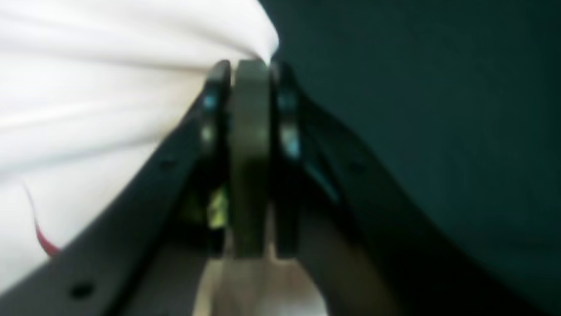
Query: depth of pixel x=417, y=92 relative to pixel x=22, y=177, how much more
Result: Roughly 32 mm.
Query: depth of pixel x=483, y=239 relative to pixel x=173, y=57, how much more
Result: Roughly 36 mm.
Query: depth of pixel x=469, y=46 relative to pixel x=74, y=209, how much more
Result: Roughly 31 mm.
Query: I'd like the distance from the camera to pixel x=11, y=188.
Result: Roughly 132 mm.
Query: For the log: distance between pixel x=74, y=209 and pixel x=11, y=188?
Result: Roughly 20 mm.
